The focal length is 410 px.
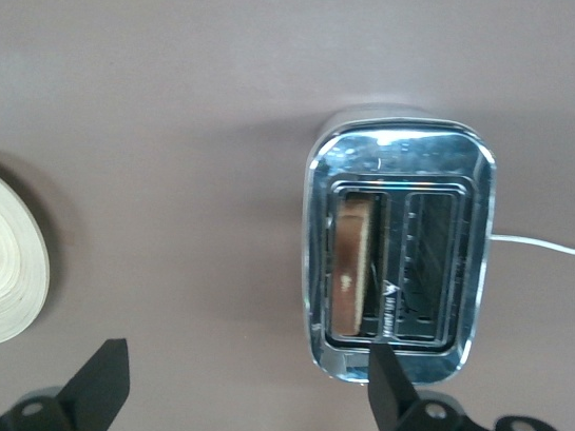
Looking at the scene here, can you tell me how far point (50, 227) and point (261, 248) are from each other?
1.036 ft

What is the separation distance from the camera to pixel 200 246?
1.880 ft

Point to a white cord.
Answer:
[551, 246]

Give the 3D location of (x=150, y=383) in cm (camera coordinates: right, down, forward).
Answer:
(-22.0, 26.8, 65.5)

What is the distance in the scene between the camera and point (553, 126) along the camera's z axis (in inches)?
18.74

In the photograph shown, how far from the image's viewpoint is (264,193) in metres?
0.54

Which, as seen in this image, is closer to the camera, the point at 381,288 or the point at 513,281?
the point at 381,288

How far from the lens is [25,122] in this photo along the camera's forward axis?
548 mm

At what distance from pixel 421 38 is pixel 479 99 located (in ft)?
0.33

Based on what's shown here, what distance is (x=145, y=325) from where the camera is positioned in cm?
62.3

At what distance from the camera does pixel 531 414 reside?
23.34 inches

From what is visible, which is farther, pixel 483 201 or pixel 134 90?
pixel 134 90

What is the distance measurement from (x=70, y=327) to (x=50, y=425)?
24.54 inches

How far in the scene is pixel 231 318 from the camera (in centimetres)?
60.2

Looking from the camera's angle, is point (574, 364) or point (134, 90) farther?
point (574, 364)

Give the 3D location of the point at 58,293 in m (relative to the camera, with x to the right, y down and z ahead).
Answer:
(-0.354, 0.121, 0.625)

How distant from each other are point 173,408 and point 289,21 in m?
0.60

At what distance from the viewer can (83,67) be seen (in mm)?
517
